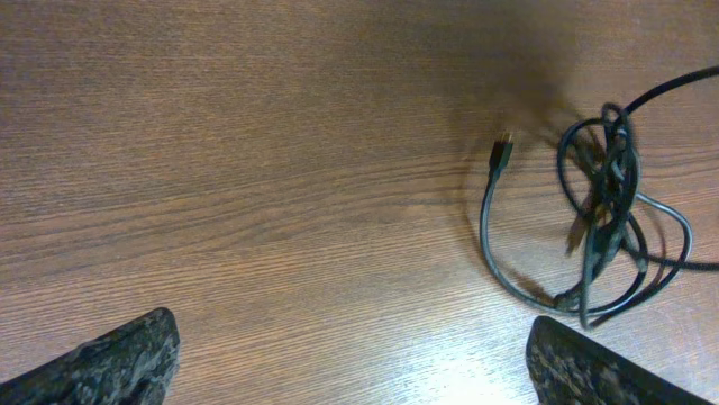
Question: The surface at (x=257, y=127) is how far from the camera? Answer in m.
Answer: 0.232 meters

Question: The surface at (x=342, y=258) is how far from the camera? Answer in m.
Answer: 0.246 meters

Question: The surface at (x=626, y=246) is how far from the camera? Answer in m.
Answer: 0.332 meters

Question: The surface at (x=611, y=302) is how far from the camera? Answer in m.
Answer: 0.324 meters

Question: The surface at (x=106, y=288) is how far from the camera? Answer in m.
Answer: 0.201 meters

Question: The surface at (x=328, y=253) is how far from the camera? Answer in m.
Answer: 0.243 meters

